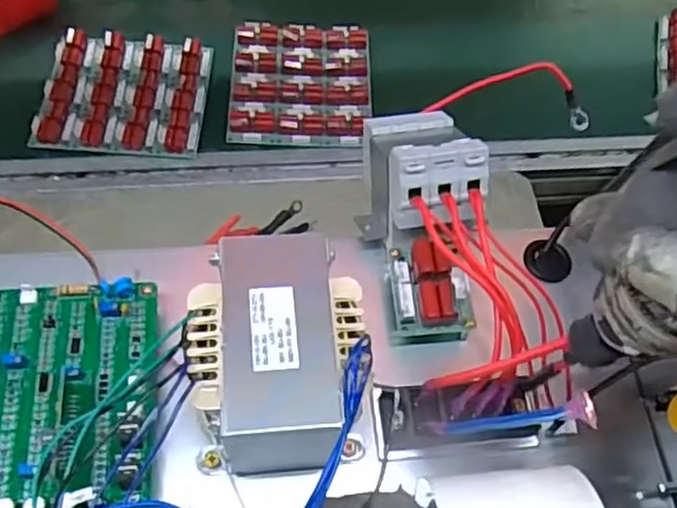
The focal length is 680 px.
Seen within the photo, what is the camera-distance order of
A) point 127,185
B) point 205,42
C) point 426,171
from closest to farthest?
1. point 426,171
2. point 127,185
3. point 205,42

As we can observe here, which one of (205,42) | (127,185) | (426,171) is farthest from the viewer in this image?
(205,42)

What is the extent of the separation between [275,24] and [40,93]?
0.289 m

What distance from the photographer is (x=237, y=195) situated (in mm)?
752

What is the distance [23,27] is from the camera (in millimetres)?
837

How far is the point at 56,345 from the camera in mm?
366

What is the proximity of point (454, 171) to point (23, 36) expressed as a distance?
26.35 inches

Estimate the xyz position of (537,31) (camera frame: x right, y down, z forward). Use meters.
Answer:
(0.256, -0.287, 0.882)

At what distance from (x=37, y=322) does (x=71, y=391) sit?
4.8 cm

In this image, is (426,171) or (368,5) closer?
(426,171)

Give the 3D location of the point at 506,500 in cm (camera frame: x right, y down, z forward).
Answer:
(7.3, 10.7, 29.8)

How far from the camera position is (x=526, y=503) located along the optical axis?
11.65 inches

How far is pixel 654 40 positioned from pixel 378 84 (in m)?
0.367

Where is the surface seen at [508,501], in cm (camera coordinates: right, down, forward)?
(7.4, 10.7, 29.7)

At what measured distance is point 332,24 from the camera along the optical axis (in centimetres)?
85.5

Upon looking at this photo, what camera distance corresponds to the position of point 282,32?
2.762ft

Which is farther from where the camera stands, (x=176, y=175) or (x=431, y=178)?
(x=176, y=175)

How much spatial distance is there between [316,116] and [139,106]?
0.198m

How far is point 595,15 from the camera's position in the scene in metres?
0.906

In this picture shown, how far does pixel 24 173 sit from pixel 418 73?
0.486m

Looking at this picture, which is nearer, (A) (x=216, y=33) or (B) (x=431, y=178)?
(B) (x=431, y=178)

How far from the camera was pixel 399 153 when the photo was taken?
38.1cm

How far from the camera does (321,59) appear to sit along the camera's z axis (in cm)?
82.7
